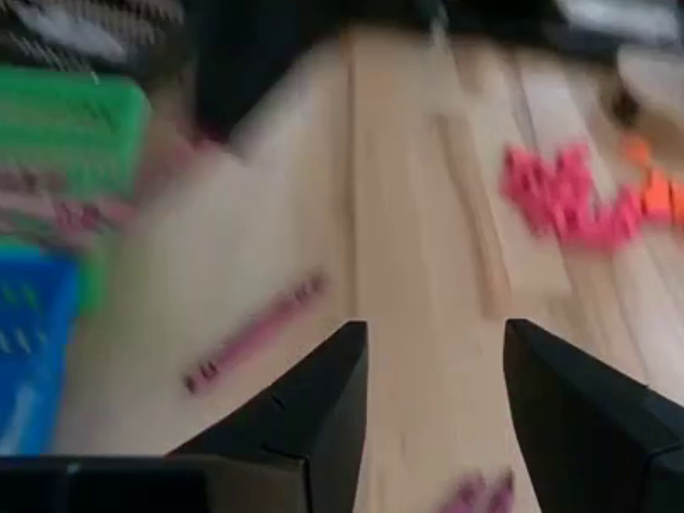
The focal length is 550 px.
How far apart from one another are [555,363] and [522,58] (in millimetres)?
521

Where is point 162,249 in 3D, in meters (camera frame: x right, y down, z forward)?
(-0.093, -0.004, 0.297)

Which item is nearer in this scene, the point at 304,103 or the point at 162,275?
the point at 162,275

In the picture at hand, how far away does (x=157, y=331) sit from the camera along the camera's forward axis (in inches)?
10.45

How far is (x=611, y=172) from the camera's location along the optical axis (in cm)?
42.4

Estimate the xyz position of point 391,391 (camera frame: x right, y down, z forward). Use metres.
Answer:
(0.024, 0.064, 0.263)

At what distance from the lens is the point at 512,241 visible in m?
0.350

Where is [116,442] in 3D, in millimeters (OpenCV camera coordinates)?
(-89, 74, 229)

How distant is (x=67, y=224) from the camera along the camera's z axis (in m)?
0.289

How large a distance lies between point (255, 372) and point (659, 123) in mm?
398

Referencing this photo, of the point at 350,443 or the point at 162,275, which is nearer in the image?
the point at 350,443

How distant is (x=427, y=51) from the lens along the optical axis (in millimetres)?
502

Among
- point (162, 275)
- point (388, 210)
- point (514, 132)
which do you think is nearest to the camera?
point (162, 275)

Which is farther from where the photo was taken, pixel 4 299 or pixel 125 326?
pixel 125 326

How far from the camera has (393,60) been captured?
479mm

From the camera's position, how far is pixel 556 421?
79mm

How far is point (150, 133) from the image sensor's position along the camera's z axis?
35.8 centimetres

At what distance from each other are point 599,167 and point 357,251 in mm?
234

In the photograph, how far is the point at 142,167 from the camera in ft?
1.101

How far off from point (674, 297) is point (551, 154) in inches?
5.76

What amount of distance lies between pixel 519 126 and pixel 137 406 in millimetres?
354

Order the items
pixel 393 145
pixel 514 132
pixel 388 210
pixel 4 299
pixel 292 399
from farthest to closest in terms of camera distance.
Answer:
pixel 514 132 → pixel 393 145 → pixel 388 210 → pixel 4 299 → pixel 292 399

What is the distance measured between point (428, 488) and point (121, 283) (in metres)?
0.174
